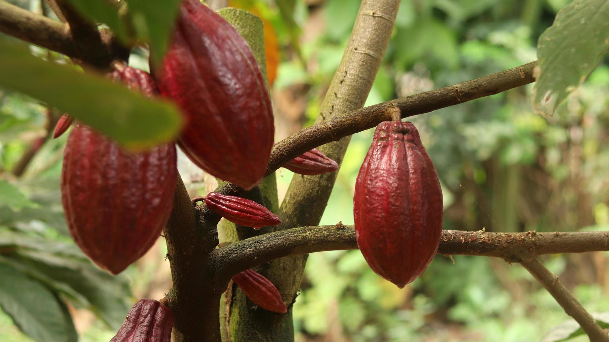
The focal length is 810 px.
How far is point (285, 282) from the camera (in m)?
1.019
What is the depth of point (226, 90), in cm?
63.9
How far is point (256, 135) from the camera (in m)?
0.656
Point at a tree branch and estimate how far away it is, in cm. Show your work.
Pixel: (381, 114)
Edges: (201, 207), (534, 63)
Size in pixels = √((534 - 201)² + (207 - 63)²) = 363 px
True size ≈ 34.8 cm
Depth = focal length · true size / size in pixels = 810 · 34.8 / 363 = 77.7 cm
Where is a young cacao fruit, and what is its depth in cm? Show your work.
Pixel: (116, 190)
Edges: (112, 272), (123, 69)
Size in pixels = √((123 - 112)² + (272 - 69)²) = 203 px
True size ≈ 15.8 cm
Depth = focal length · true size / size in pixels = 810 · 15.8 / 203 = 63.0 cm
